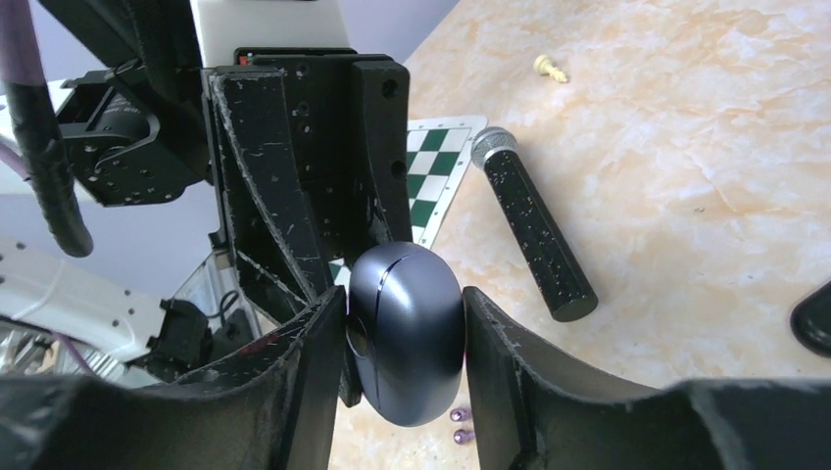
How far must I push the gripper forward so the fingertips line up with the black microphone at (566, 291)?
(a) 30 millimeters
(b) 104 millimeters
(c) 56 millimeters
(b) 104 millimeters
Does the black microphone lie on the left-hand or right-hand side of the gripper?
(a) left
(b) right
(b) right
